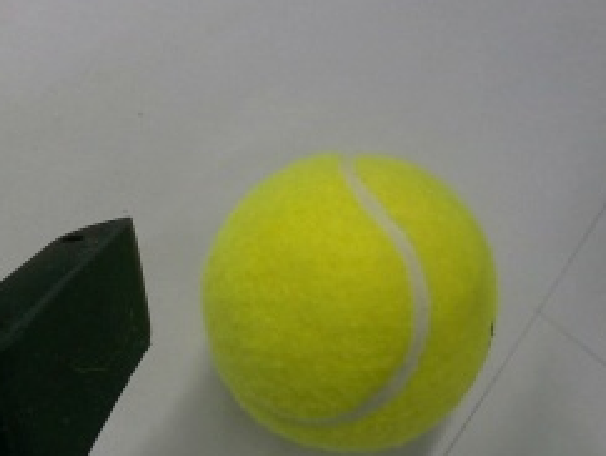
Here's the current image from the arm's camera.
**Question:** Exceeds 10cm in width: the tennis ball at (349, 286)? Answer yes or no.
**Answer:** no

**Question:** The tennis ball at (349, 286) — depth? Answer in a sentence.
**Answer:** The camera is separated from the tennis ball at (349, 286) by 0.094m.

